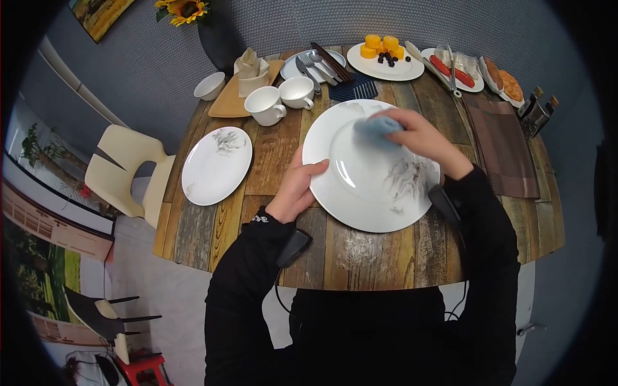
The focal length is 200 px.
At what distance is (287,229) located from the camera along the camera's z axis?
289 millimetres

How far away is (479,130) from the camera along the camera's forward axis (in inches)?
12.81

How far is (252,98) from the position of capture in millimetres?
390

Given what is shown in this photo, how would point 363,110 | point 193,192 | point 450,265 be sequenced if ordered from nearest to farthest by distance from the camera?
point 450,265
point 363,110
point 193,192

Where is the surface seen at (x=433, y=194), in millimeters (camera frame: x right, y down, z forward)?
(189, 5, 256)

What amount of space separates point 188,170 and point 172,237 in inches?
6.50

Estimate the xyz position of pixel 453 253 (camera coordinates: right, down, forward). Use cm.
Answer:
(25.6, 10.9, 26.6)

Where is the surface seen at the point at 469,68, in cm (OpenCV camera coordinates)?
(51.1, -38.3, 37.1)

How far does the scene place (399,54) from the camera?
1.420 ft

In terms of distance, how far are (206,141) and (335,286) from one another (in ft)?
1.437

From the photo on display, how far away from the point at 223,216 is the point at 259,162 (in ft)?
0.447

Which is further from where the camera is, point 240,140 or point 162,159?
point 162,159

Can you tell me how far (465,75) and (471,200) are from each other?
436 mm

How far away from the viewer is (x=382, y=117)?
25.0 centimetres

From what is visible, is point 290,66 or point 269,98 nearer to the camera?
point 269,98

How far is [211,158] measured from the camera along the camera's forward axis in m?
0.426

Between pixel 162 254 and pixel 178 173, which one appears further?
pixel 178 173

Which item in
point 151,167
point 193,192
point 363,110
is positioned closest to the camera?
point 363,110

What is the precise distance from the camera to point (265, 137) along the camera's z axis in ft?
1.395

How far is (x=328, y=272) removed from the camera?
303 millimetres

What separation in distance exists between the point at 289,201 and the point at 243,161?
0.568ft

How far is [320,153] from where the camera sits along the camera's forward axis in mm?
340

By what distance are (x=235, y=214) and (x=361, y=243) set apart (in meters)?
0.240
